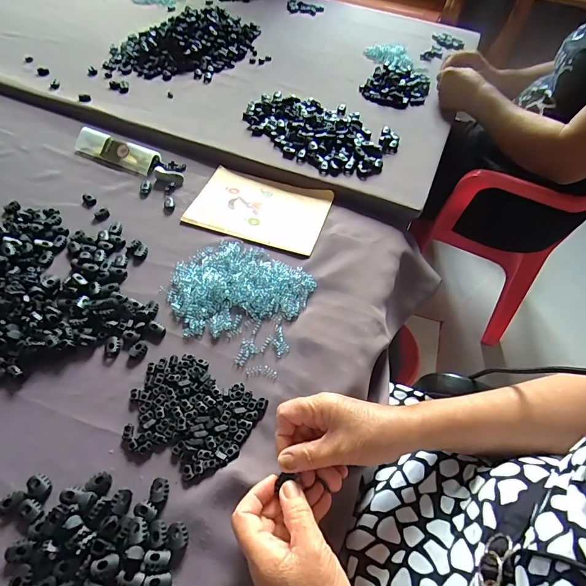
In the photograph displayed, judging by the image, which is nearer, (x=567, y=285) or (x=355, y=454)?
(x=355, y=454)

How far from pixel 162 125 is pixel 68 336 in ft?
1.48

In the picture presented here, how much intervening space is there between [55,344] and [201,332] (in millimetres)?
162

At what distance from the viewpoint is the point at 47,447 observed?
384 mm

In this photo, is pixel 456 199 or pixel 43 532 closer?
pixel 43 532

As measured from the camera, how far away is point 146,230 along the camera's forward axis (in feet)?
1.90

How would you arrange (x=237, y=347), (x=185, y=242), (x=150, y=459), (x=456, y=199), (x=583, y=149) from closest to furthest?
(x=150, y=459) < (x=237, y=347) < (x=185, y=242) < (x=583, y=149) < (x=456, y=199)

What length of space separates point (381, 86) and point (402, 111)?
8.2cm

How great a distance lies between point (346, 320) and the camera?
493 millimetres

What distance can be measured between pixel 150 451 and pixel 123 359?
0.12m

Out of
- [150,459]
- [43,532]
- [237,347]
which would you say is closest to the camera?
[43,532]

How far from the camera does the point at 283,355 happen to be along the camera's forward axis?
1.504 feet

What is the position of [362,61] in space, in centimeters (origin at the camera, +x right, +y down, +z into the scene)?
(18.1, -60.4, 100.0)

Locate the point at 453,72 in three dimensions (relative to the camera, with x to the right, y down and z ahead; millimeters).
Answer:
(326, -448, 776)

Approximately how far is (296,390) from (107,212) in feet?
1.34

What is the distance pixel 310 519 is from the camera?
31.1cm

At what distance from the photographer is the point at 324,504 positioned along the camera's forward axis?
1.135 feet

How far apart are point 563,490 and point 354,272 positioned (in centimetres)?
33.8

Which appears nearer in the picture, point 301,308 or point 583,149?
point 301,308

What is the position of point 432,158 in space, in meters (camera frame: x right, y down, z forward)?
(0.257, -0.248, 0.706)

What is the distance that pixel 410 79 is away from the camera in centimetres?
85.0

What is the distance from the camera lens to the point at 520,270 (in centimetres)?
94.2

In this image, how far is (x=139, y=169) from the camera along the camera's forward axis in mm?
661
